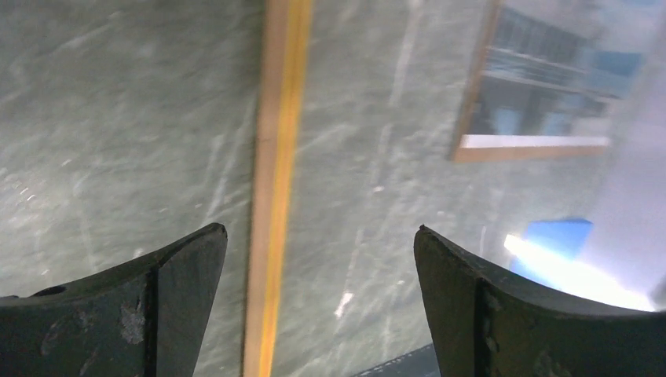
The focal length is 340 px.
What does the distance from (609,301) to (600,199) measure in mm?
218

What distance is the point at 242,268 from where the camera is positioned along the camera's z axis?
10.89 inches

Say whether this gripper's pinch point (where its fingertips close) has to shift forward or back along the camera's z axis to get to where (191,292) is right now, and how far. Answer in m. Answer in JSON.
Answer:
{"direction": "back", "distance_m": 0.036}

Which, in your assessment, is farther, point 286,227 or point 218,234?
point 286,227

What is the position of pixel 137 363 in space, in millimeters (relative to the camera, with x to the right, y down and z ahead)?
(-48, 43, 83)

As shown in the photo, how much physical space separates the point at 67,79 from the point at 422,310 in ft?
1.465

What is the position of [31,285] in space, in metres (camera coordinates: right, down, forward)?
(-0.179, 0.057, 0.200)

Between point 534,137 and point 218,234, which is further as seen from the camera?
point 534,137

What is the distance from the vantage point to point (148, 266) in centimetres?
9.3

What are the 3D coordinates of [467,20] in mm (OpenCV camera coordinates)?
(124, -155, 306)

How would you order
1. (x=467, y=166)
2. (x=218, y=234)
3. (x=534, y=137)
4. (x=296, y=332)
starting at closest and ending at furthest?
1. (x=218, y=234)
2. (x=296, y=332)
3. (x=467, y=166)
4. (x=534, y=137)

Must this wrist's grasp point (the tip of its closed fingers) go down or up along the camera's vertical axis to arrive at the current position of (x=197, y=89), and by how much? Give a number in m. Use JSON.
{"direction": "up", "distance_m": 0.080}

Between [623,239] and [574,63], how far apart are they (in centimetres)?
46.2

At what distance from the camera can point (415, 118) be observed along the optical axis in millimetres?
317

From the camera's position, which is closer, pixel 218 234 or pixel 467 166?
pixel 218 234

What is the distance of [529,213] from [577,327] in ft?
1.810

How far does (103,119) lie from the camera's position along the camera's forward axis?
188 mm

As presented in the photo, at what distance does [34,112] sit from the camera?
17.2cm

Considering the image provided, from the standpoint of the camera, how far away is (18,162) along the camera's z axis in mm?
176

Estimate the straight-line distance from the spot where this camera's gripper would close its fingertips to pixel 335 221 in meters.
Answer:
0.164

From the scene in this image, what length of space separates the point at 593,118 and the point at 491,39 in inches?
12.22

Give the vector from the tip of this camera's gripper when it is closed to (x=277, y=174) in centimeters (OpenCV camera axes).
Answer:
(-3.6, -3.0, 11.1)

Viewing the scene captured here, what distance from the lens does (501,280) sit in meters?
0.086

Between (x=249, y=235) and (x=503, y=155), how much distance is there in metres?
0.326

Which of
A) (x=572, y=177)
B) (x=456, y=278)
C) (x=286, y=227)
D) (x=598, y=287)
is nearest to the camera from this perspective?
(x=456, y=278)

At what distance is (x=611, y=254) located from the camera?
696 mm

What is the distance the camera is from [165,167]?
0.706 ft
